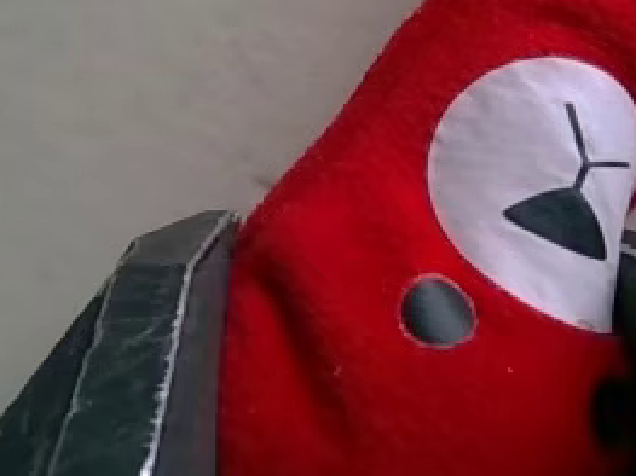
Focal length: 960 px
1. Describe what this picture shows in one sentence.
A close-up of a red, fuzzy plush item with a white muzzle patch, a black nose and a round dark eye, seen beside dark gripper fingers against a plain pale grey surface.
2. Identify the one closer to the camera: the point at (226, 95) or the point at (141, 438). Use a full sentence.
Comparing how far the point at (226, 95) and the point at (141, 438) are from the camera, the nearer is the point at (141, 438).
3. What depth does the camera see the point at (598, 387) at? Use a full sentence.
The camera sees the point at (598, 387) at a depth of 8.1 cm.
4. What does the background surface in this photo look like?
Plain, pale grey surface
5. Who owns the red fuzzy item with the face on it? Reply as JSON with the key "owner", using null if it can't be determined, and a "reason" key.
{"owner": null, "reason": "The photo does not show who owns the item."}
